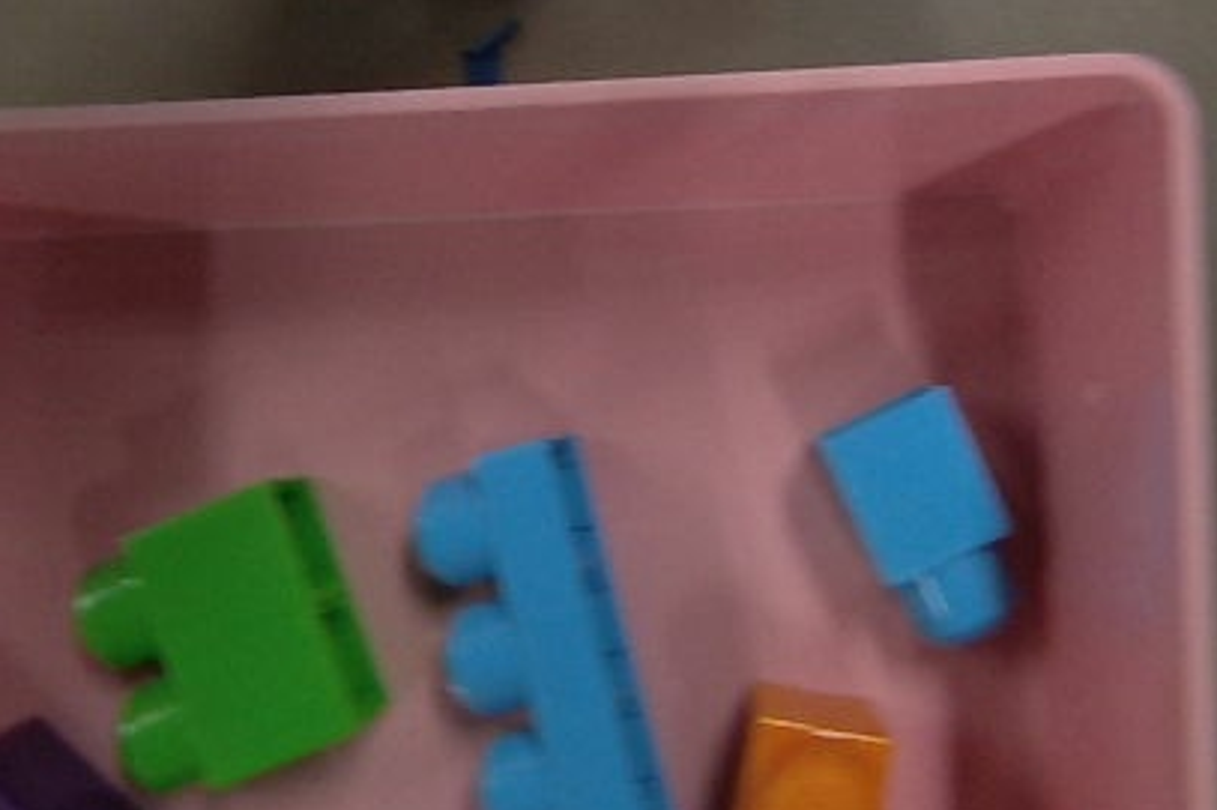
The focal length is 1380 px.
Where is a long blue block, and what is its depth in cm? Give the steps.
Position in the image: (572, 781)
Edge pixels: (495, 741), (642, 703)
Size in the image = √((642 − 495)² + (741 − 703)²) = 152 px
True size ≈ 3.6 cm
Depth = focal length × true size / size in the image = 1380 × 3.6 / 152 = 32.7 cm
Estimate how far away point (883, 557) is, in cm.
32.0
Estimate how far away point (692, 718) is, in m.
0.351
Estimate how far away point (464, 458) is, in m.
0.358
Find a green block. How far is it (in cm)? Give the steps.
Position in the image: (231, 599)
Edge pixels: (177, 517), (270, 770)
Size in the image = √((270 − 177)² + (770 − 517)²) = 270 px
True size ≈ 6.3 cm
Depth = focal length × true size / size in the image = 1380 × 6.3 / 270 = 32.2 cm
